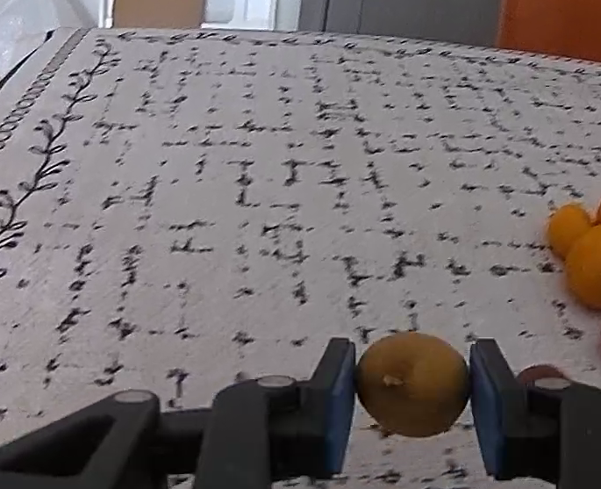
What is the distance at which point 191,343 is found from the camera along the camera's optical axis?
0.23 m

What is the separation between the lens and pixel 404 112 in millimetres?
397

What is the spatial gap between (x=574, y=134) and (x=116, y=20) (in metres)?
1.46

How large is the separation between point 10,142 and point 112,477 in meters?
0.30

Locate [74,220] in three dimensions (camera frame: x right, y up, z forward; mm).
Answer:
(-101, 9, 279)

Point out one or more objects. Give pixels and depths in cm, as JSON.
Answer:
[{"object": "round yellow-brown fruit", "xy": [412, 384], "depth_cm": 13.0}]

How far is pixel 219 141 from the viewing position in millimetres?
349

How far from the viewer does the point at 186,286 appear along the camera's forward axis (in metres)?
0.25

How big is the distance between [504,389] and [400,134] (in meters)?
0.28

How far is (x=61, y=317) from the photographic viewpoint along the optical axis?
23.3 cm

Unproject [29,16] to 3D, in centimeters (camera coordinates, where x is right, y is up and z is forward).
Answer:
(-68.7, 53.7, 144.1)

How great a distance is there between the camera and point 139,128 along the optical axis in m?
0.36

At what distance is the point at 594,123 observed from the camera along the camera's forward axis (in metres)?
0.41

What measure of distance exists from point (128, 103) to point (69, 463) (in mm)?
325

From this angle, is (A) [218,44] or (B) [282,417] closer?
(B) [282,417]

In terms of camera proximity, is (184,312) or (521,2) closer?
(184,312)

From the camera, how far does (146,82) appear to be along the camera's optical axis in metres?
0.41

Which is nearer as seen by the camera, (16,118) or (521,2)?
(16,118)
